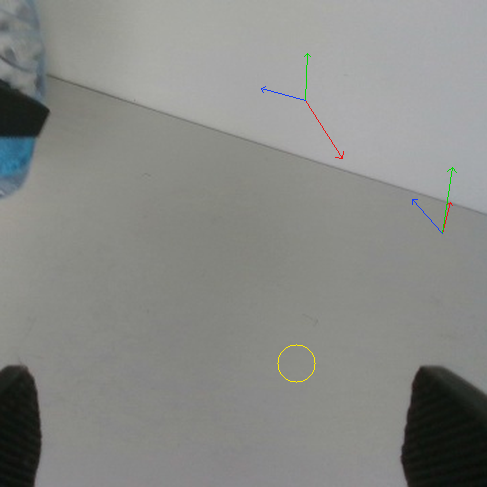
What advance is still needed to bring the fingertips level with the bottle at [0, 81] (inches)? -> About 10.4 inches
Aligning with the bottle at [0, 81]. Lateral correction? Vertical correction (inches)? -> Left by 4.6 inches; up by 1.5 inches
